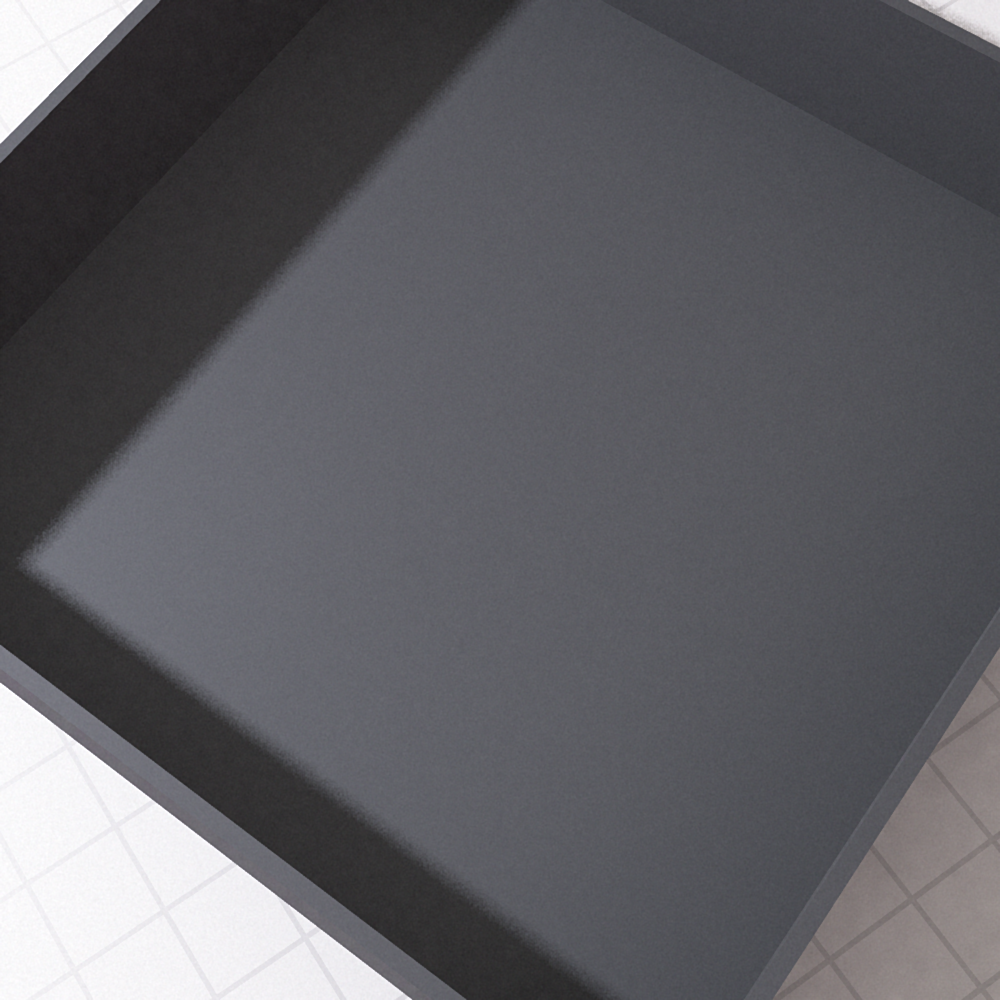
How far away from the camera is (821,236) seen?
369 millimetres

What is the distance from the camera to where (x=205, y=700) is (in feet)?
1.089

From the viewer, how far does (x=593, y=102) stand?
386 millimetres

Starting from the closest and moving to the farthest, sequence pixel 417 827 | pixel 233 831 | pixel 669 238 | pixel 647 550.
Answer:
pixel 233 831 < pixel 417 827 < pixel 647 550 < pixel 669 238

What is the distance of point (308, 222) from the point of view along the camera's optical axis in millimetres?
376

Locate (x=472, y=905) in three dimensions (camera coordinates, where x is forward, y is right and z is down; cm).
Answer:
(31.4, -0.5, 7.7)

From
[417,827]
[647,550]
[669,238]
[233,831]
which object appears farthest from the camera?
[669,238]

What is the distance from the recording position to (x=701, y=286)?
0.365 meters

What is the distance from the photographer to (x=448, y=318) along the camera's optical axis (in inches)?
14.35

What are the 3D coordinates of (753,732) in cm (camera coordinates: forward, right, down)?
(32.5, 5.0, 4.5)

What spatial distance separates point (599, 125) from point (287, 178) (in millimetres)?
73

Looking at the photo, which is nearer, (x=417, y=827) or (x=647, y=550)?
(x=417, y=827)

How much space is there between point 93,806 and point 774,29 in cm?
21.9

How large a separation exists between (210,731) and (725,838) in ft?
0.338

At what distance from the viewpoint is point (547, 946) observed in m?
0.310

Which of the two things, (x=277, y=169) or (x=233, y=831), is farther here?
(x=277, y=169)

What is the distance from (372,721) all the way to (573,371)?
87 millimetres

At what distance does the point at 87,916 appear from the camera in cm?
31.9

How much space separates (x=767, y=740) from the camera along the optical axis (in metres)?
0.324

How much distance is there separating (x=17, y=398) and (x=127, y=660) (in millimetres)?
67

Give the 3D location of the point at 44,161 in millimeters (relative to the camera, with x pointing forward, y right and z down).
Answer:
(343, -94, -70)

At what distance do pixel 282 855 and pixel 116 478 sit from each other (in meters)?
0.089
